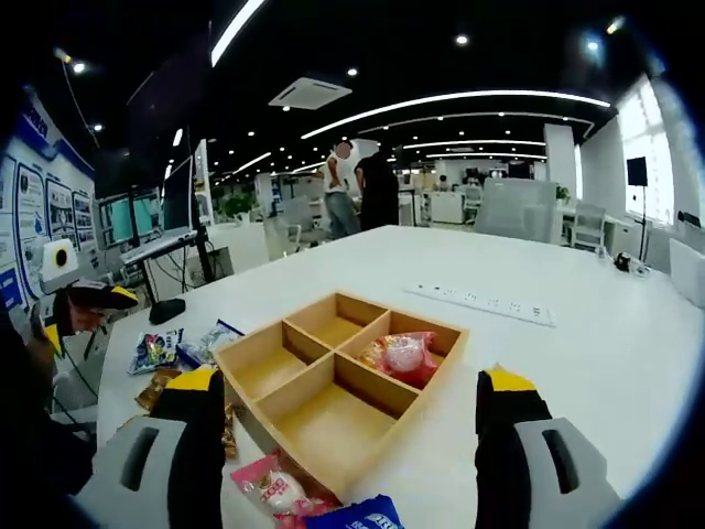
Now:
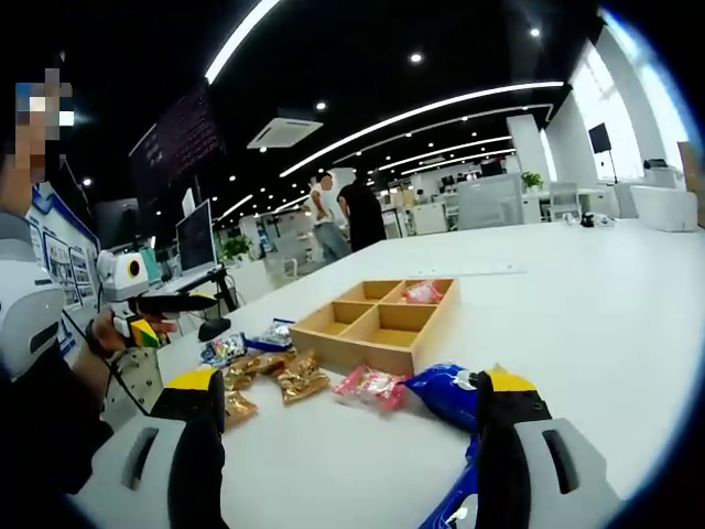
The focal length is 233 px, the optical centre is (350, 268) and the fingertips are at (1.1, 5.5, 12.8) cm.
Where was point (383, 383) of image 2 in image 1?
[289, 503]
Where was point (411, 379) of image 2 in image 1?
[328, 513]
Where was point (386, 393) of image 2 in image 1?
[287, 519]
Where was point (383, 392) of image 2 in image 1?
[285, 517]
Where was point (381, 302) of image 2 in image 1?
[341, 350]
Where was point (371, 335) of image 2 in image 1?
[314, 394]
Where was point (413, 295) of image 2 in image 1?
[392, 355]
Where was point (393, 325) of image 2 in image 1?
[354, 385]
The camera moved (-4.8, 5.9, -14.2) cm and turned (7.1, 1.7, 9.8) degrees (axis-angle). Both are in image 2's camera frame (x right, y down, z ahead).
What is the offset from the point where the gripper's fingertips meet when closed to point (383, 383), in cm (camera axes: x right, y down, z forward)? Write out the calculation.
Match in image 1: (289, 503)
Lens distortion: too large to triangulate
Estimated depth ≈ 21.0 cm
Right of the camera ≈ 3.2 cm
Down from the camera ≈ 11.5 cm
Offset = (right, down, depth) - fingertips = (3.2, 11.5, 21.0) - (1.1, 5.5, 12.8) = (2.1, 6.0, 8.2) cm
If I closed now, would that point be between the fingertips? no
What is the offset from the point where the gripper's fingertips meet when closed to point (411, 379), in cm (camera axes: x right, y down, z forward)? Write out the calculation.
Match in image 1: (328, 513)
Lens distortion: too large to triangulate
Estimated depth ≈ 19.4 cm
Right of the camera ≈ 5.6 cm
Down from the camera ≈ 10.4 cm
Offset = (right, down, depth) - fingertips = (5.6, 10.4, 19.4) - (1.1, 5.5, 12.8) = (4.5, 4.9, 6.6) cm
If I closed now, would that point be between the fingertips? no
